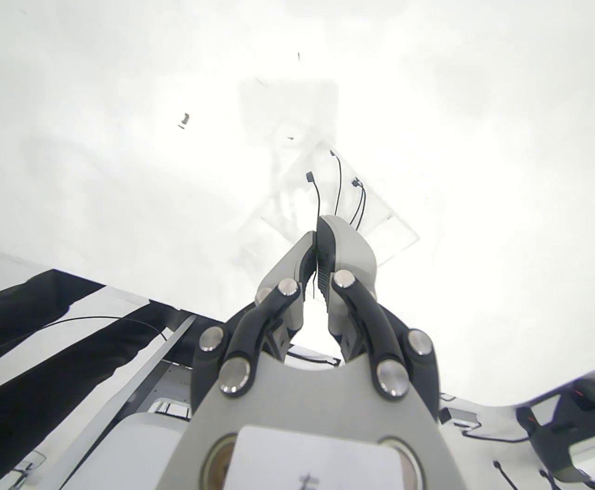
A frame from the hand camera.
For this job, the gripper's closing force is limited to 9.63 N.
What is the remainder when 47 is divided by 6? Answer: 5
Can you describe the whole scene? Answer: A grey and black two-jaw gripper points away from the camera over a bright white surface. Several thin black strips with small heads lie near its jaw tips, on what looks like a clear square. Dark shapes and other equipment show along the lower edges.
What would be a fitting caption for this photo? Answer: A robot gripper reaches toward thin black strips on a bright white surface.
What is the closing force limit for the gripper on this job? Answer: 9.63 N
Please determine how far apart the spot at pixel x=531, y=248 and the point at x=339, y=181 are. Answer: around 18.0 centimetres
